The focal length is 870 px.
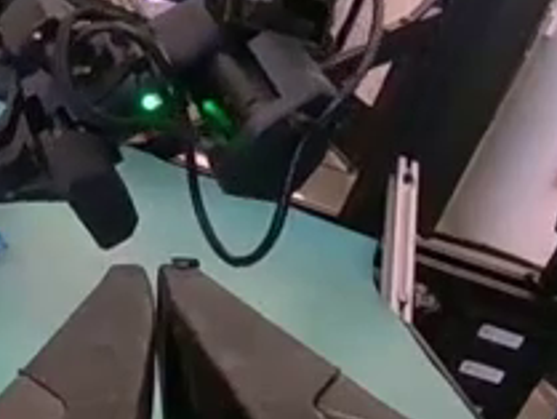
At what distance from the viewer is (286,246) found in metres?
0.809

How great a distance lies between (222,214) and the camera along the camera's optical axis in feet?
2.618

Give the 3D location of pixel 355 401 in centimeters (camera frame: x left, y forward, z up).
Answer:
(-0.6, 7.3, -1.5)

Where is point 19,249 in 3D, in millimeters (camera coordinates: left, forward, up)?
(173, 561, -28)

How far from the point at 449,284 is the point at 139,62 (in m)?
0.511

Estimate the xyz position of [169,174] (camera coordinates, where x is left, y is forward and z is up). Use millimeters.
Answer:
(108, 836, 33)

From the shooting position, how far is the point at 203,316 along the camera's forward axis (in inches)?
3.55

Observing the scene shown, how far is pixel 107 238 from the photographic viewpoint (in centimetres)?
46.4

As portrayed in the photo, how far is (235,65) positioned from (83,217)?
0.113 metres

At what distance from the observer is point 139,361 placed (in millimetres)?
77

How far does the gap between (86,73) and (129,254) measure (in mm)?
223

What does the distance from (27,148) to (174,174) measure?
370 millimetres

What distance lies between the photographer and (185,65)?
0.460m

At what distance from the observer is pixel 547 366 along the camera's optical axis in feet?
3.047

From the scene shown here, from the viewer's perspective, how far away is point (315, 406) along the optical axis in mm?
71

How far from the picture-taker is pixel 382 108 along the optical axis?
902 mm
